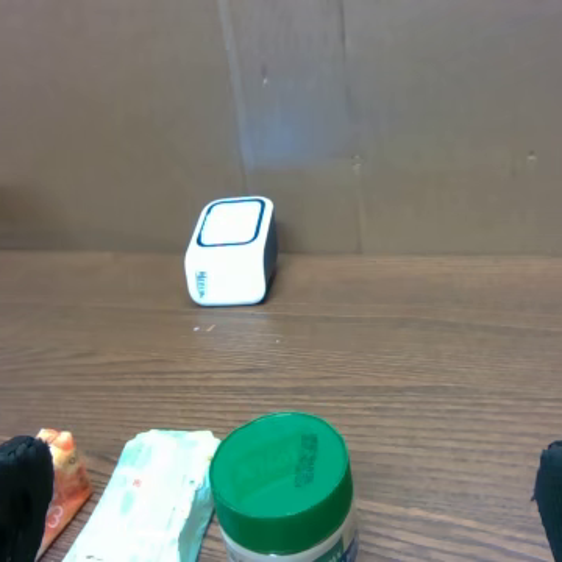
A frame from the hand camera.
How far does the hand have to reach forward to get level with the green-lidded jar? Use a full sentence. The fingertips would come level with the green-lidded jar after a forward move of 96 mm.
wrist cam says up or down from the gripper's centerline for the green-lidded jar? Use a full sentence. In the wrist camera frame, the gripper points at the green-lidded jar by going down.
Where is the green-lidded jar left-right relative to the gripper fingers, and how far? Use a full sentence. Seen from the wrist camera, the green-lidded jar is offset from the fingertips by 7 mm left.
